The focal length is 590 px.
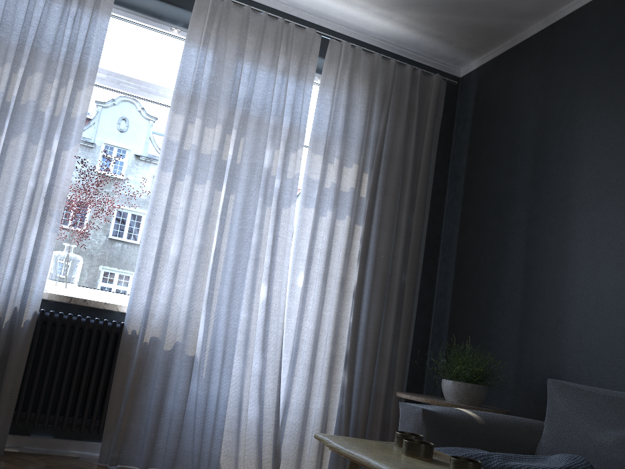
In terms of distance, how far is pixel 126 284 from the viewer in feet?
11.9

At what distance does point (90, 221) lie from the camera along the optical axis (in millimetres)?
3363

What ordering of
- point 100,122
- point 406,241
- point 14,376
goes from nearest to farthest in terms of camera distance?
1. point 14,376
2. point 100,122
3. point 406,241

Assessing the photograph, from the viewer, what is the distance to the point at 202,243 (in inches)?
134

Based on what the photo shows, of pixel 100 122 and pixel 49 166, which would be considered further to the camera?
pixel 100 122

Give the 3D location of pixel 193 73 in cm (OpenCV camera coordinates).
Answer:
(-71, -96, 354)

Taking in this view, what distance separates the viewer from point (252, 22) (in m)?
3.73

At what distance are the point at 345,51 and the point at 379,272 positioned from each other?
4.79 ft

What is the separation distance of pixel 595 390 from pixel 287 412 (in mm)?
1684

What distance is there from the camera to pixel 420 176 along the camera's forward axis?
4.04 m

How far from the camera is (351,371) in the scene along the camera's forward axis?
3.65 metres

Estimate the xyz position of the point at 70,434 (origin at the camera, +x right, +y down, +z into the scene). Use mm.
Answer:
(-1315, 1087, 3198)

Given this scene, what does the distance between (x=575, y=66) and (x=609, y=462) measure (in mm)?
2218

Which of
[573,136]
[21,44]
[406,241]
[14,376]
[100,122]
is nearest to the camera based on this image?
[14,376]

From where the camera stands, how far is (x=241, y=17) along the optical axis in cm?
370

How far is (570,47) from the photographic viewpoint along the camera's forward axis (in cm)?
352

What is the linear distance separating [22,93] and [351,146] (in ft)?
6.35

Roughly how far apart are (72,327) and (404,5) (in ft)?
9.20

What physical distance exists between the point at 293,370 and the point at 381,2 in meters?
2.39

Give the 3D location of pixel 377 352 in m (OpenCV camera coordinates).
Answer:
(0.41, 0.74, 3.74)

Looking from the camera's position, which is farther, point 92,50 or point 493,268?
point 493,268

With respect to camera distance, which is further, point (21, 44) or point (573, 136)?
point (573, 136)

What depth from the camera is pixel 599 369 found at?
285 cm
